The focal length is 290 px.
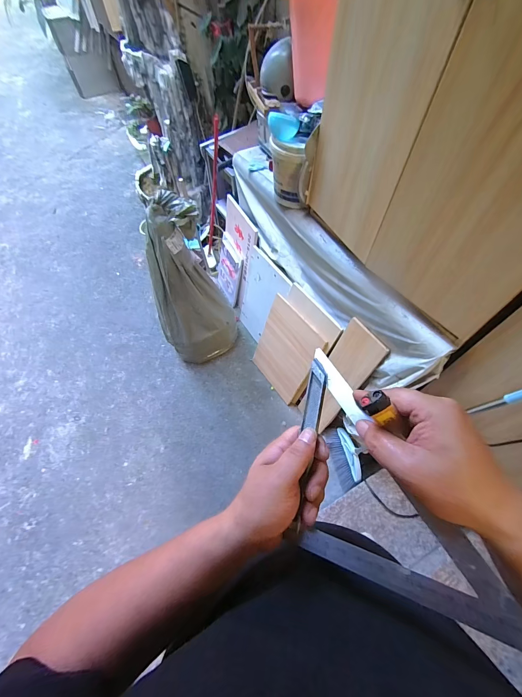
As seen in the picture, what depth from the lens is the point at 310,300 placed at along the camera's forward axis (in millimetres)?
1377

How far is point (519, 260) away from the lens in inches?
25.27

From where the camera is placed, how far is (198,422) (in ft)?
5.80

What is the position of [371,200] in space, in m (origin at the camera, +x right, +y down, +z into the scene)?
(0.339, -0.451, 0.873)

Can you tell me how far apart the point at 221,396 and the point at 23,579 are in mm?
1394

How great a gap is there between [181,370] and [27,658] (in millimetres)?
1724

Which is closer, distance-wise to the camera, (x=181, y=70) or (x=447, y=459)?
(x=447, y=459)

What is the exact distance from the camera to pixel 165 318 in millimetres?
1626

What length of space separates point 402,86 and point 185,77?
1902mm

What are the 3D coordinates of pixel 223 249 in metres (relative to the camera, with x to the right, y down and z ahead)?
(-0.263, -0.692, 2.011)

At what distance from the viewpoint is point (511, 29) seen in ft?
1.56

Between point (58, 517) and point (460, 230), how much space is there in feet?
7.47

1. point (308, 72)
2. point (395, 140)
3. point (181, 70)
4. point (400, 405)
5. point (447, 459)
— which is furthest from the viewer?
point (181, 70)

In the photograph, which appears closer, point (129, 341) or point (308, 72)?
point (308, 72)

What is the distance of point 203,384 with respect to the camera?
1.88 m

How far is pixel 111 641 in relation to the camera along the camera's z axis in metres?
0.25

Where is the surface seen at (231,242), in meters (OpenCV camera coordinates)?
(-0.199, -0.705, 1.913)

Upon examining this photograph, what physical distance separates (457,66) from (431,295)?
505 mm

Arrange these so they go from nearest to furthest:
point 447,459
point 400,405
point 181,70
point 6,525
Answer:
point 447,459, point 400,405, point 6,525, point 181,70

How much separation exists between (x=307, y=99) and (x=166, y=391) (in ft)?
5.56

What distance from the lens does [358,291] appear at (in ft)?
3.63

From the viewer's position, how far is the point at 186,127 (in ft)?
7.06

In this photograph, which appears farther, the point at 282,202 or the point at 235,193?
the point at 235,193
